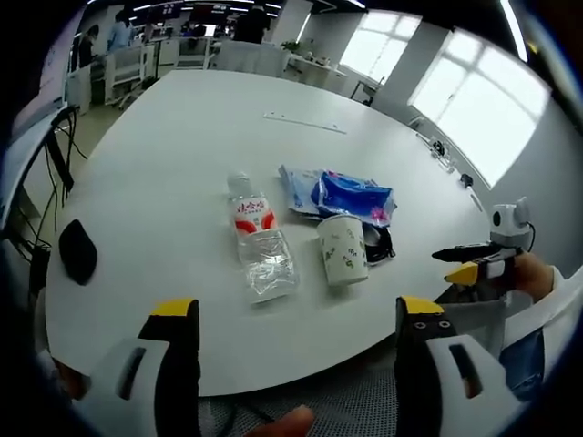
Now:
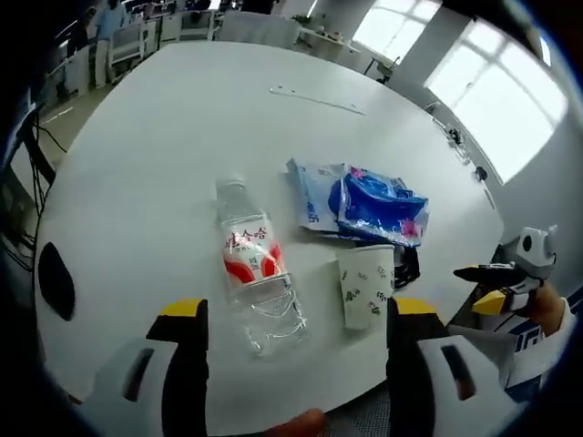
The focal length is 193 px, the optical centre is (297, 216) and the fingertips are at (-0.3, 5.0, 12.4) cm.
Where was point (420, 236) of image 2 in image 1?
[389, 219]
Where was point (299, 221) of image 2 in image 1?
[288, 207]
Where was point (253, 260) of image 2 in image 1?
[256, 219]
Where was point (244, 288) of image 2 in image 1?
[249, 239]
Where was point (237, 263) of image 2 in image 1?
[245, 221]
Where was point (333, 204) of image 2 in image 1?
[314, 196]
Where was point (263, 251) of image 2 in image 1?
[263, 214]
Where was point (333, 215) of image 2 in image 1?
[315, 204]
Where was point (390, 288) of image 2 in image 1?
[360, 248]
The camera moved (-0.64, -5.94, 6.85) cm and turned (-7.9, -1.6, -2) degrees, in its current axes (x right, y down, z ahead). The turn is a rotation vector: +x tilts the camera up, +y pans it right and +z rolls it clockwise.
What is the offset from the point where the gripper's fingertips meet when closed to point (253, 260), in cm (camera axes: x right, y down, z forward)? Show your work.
Match in image 1: (256, 219)
Lens distortion: small
With the camera's turn undone = (256, 219) rotated by (7.9, 1.6, 2) degrees = (262, 191)
Shift in y = 191 − 260 = -69 px
Pixels from centre = 191 − 216 = -25 px
Depth = (focal length × move down − pixels from centre × move ahead) ÷ shift = (193 × (-5.94) − (-25) × 6.85) ÷ (-69) = (-1146.42 − (-171.25)) ÷ (-69) = -975.17 ÷ (-69) = 14.1 cm
Right of the camera ≈ -3.4 cm
Down from the camera ≈ 3.4 cm
Offset = (right, down, depth) − fingertips = (-3.4, 3.4, 14.1) − (-0.3, 5.0, 12.4) = (-3.1, -1.6, 1.7) cm
Between the fingers? no
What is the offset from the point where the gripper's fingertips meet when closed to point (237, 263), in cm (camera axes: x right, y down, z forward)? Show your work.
Match in image 1: (245, 221)
Lens distortion: small
With the camera's turn undone = (245, 221) rotated by (7.9, 1.6, 2) degrees = (251, 193)
Shift in y = 193 − 263 = -70 px
Pixels from centre = 193 − 216 = -23 px
Depth = (focal length × move down − pixels from centre × move ahead) ÷ shift = (193 × (-5.94) − (-23) × 6.85) ÷ (-70) = (-1146.42 − (-157.55)) ÷ (-70) = -988.87 ÷ (-70) = 14.1 cm
Right of the camera ≈ -4.7 cm
Down from the camera ≈ 3.7 cm
Offset = (right, down, depth) − fingertips = (-4.7, 3.7, 14.1) − (-0.3, 5.0, 12.4) = (-4.4, -1.3, 1.7) cm
Between the fingers? no
